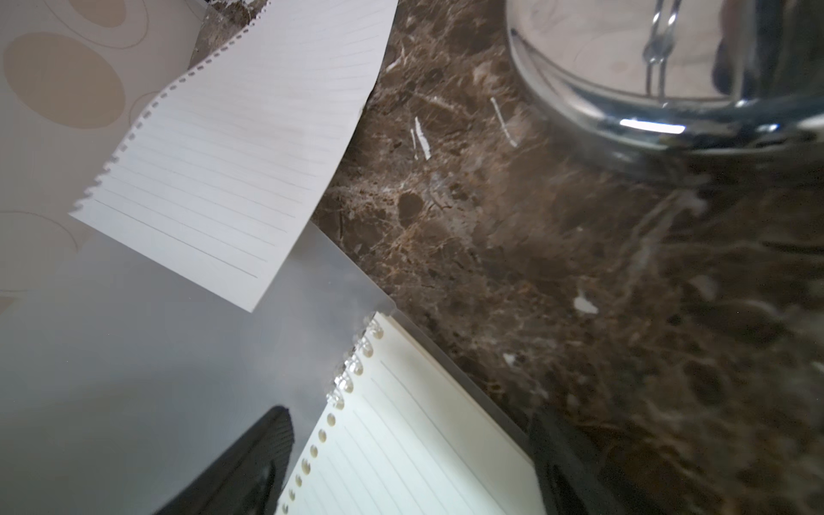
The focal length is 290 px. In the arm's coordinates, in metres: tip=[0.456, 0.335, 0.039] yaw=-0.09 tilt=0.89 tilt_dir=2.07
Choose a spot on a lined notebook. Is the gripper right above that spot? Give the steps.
Lined notebook: pixel (407, 449)
Going straight down, the gripper lands at: (442, 407)
Error right in the picture ≈ -0.015 m
Error up in the picture ≈ -0.017 m
Picture right, in the arm's axes = (cos(yaw), sin(yaw)) = (cos(-0.09), sin(-0.09)) = (0.996, -0.090)
Picture up, in the arm's axes = (-sin(yaw), cos(yaw)) = (0.090, 0.996)
Move = error right · picture right + error up · picture up = -0.015 · (0.996, -0.090) + (-0.017) · (0.090, 0.996) = (-0.016, -0.016) m
Target = tip + move = (0.456, 0.335) + (-0.016, -0.016) = (0.440, 0.319) m
Length of the move = √((-0.016)² + (-0.016)²) = 0.023 m
Lined up (within 0.02 m)? 0.023 ≥ 0.02, so no
